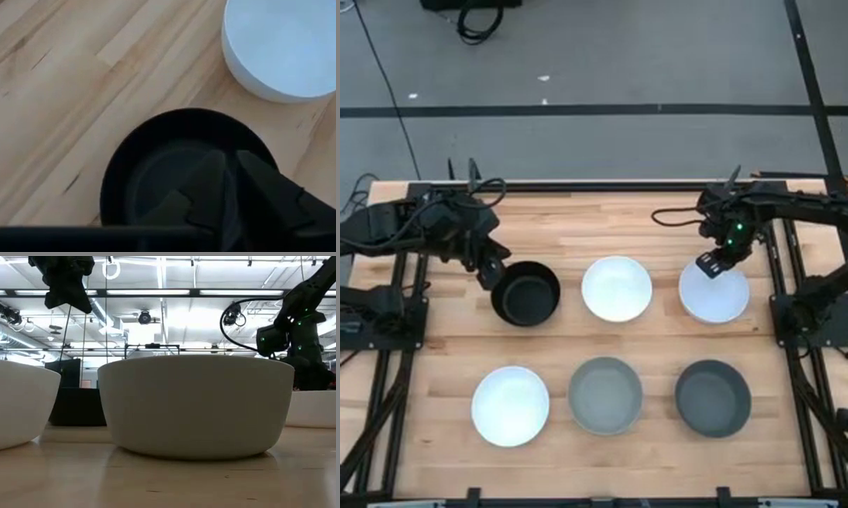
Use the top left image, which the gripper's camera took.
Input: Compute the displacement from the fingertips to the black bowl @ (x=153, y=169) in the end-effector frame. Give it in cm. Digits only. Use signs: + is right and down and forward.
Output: (-6.2, 10.6, 18.3)
